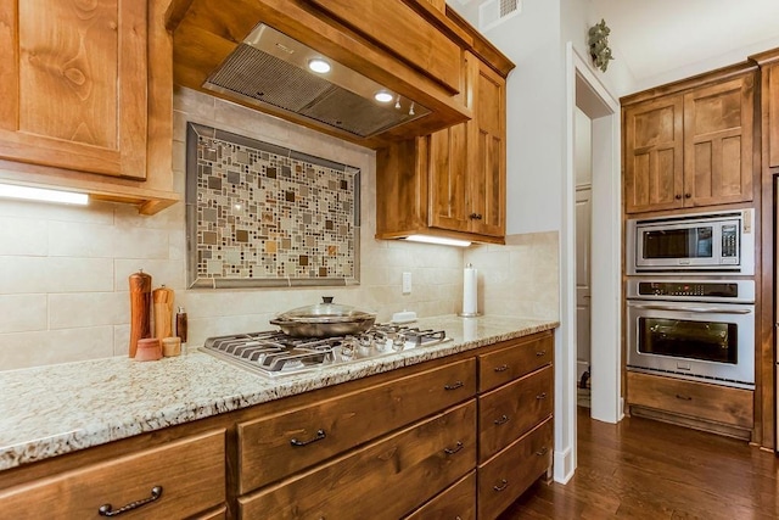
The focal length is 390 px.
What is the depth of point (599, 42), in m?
2.62
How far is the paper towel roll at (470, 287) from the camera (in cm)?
248.9
